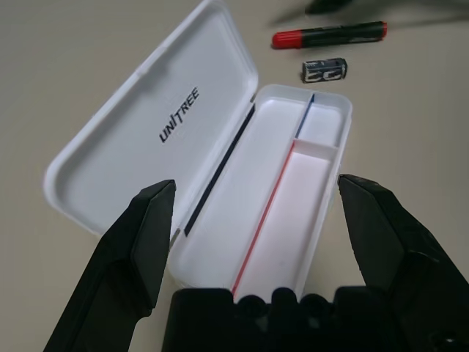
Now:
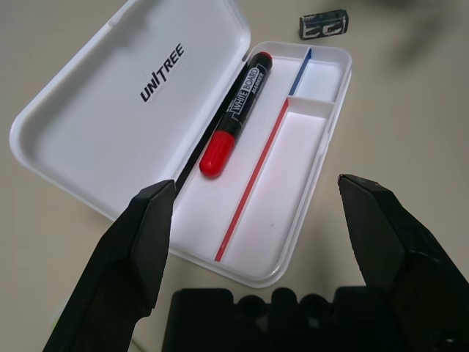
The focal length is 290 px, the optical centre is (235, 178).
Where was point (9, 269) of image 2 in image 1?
[19, 303]
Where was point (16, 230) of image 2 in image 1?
[26, 263]
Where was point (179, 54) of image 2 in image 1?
[195, 97]
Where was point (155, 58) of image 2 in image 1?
[173, 101]
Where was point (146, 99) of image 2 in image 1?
[164, 140]
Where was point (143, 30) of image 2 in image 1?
[165, 77]
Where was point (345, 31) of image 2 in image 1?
[344, 77]
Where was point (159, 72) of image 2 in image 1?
[176, 114]
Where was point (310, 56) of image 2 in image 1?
[313, 100]
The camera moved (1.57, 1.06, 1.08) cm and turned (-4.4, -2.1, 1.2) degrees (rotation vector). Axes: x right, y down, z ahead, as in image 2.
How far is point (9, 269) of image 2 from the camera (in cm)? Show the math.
In image 1: (19, 303)
Lens distortion: small
Corrected for the turn = (19, 303) rotated by (4.4, 2.1, -1.2) degrees = (43, 279)
Disparity in x = 43 − 9 = 34 px
Pixels from centre = 43 − 235 = -192 px
Depth = (focal length × move right − pixels from centre × move ahead) / disparity = (290 × 1.57 − (-192) × 1.08) / 34 = (455.3 − (-207.36)) / 34 = 662.66 / 34 = 19.5 cm
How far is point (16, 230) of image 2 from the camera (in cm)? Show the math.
In image 1: (26, 263)
Lens distortion: small
Corrected for the turn = (26, 263) rotated by (4.4, 2.1, -1.2) degrees = (47, 242)
Disparity in x = 47 − 16 = 31 px
Pixels from centre = 47 − 235 = -188 px
Depth = (focal length × move right − pixels from centre × move ahead) / disparity = (290 × 1.57 − (-188) × 1.08) / 31 = (455.3 − (-203.04)) / 31 = 658.34 / 31 = 21.2 cm
